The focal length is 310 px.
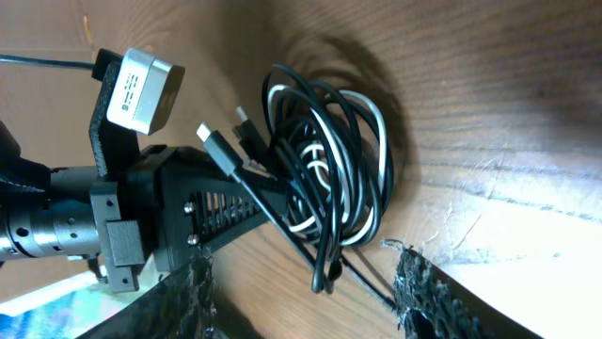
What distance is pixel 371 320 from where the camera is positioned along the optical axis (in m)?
0.212

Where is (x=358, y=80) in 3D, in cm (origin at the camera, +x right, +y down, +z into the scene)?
(3.4, -4.9, 17.2)

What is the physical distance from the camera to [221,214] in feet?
0.635

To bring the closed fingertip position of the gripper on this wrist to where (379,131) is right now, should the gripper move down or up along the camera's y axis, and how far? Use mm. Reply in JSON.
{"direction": "up", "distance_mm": 54}

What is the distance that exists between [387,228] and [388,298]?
49 mm

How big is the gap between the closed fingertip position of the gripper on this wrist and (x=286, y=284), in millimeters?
211

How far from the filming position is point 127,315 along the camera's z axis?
0.061 m

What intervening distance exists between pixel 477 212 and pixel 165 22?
0.396 metres

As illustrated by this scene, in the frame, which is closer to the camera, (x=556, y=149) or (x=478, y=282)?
(x=556, y=149)

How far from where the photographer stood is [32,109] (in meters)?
0.767

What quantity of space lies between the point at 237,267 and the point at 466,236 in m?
0.293

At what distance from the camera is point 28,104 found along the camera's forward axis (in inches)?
30.09

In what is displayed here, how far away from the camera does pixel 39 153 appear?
77.1 centimetres

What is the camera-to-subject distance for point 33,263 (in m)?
0.771

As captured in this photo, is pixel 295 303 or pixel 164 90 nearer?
pixel 164 90

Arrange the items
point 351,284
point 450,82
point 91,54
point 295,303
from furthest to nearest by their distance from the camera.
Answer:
1. point 91,54
2. point 295,303
3. point 351,284
4. point 450,82

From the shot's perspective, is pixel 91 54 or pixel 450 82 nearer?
pixel 450 82

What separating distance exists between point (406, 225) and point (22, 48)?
1007mm

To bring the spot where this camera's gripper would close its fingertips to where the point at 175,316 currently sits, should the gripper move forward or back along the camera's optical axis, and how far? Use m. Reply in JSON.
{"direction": "back", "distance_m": 0.022}

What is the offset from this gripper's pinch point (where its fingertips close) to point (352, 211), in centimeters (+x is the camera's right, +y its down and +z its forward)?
(2.9, -1.2, 6.8)

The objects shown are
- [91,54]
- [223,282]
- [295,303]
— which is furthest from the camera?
[91,54]

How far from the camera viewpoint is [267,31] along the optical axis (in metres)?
0.225

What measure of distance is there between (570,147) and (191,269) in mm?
134

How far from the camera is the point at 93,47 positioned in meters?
0.801

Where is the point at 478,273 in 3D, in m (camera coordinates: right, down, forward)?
(0.086, 0.050, 0.145)

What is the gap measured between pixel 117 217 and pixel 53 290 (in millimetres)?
898

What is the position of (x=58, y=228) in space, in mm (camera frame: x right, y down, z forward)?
(-135, 34, 170)
